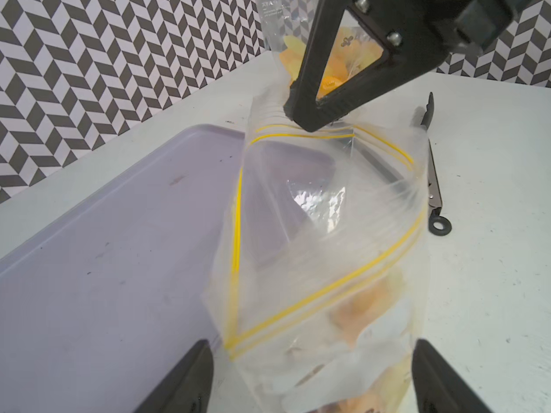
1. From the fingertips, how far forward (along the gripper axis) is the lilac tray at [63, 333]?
10.9 centimetres
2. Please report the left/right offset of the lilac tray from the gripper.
20.2 centimetres to the left
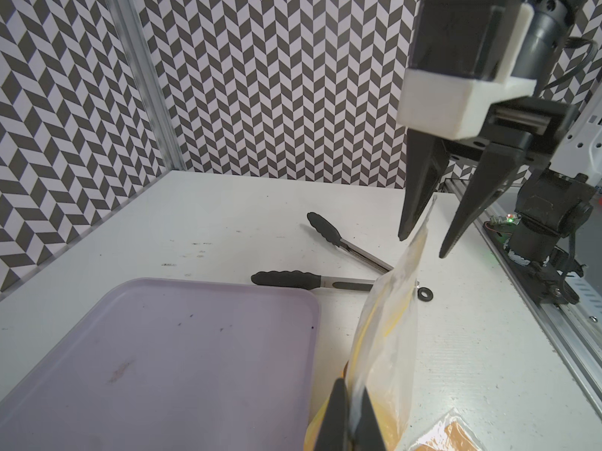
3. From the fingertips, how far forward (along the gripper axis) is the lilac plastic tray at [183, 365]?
12.0 centimetres
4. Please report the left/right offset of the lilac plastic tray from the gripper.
16.4 centimetres to the left
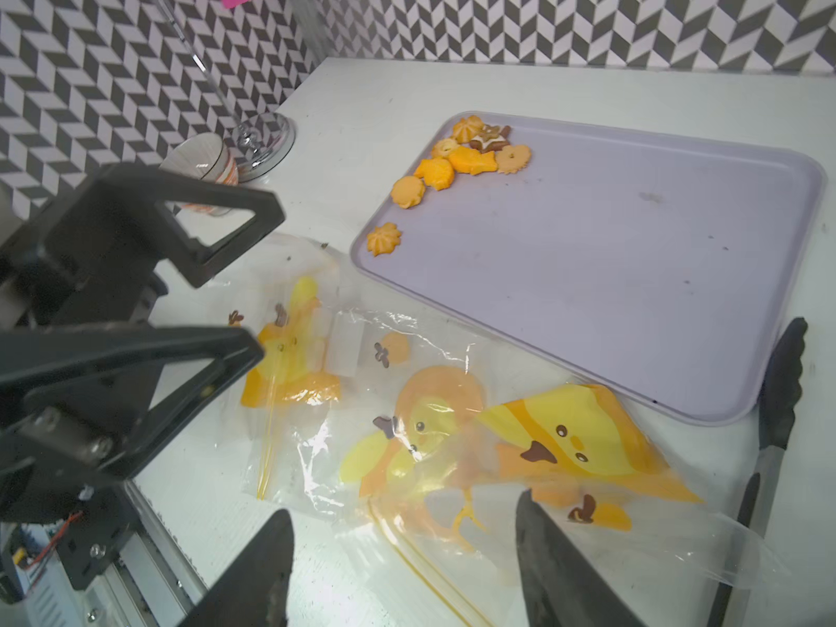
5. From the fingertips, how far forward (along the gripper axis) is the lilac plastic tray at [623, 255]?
25.7 centimetres
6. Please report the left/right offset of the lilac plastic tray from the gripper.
23.1 centimetres to the right
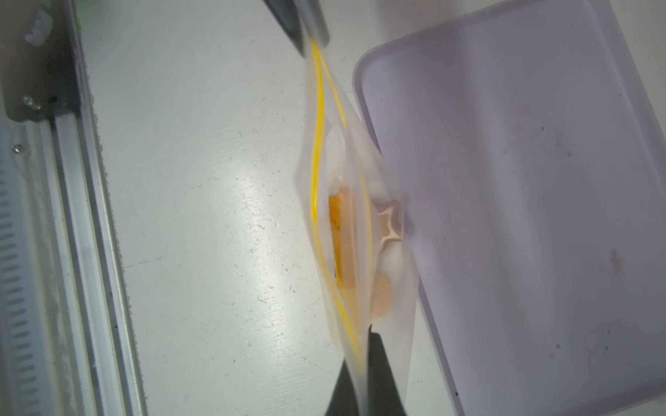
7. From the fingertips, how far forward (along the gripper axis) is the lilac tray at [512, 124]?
20.4 centimetres
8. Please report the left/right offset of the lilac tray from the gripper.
18.0 centimetres to the right
